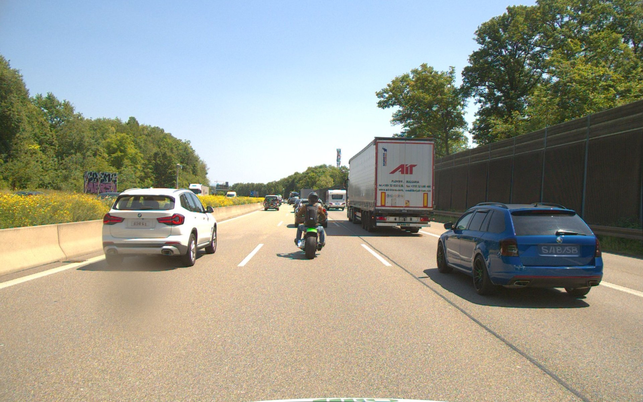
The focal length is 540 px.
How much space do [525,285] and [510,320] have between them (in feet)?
3.41

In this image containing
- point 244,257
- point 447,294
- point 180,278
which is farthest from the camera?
point 244,257

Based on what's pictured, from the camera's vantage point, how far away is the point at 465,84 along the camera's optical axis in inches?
2911

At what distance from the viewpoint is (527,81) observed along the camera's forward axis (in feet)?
237

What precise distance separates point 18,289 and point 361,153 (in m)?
22.0

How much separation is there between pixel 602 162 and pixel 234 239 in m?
14.8

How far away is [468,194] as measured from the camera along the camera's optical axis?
127 ft

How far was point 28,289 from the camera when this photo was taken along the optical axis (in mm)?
8972

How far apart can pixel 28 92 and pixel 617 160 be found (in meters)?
62.9

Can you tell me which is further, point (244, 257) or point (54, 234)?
point (244, 257)

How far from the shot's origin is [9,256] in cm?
1065

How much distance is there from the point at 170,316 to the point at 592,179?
2019 centimetres

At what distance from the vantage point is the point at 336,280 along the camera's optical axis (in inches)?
404

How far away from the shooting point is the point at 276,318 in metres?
6.96

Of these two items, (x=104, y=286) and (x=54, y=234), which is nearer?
(x=104, y=286)

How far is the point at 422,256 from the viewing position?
1499 centimetres

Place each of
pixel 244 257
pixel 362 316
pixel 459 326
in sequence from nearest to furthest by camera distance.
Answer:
pixel 459 326 < pixel 362 316 < pixel 244 257

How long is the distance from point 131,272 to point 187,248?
122 cm

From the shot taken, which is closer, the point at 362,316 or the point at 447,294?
the point at 362,316

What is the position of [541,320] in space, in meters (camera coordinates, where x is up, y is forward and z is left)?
(-1.53, 7.05, -2.80)

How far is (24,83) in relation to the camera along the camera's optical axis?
6292cm

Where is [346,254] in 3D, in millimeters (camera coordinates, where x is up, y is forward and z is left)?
(-1516, 15118, -542)

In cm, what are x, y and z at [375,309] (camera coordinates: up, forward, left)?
(-149, 756, -68)
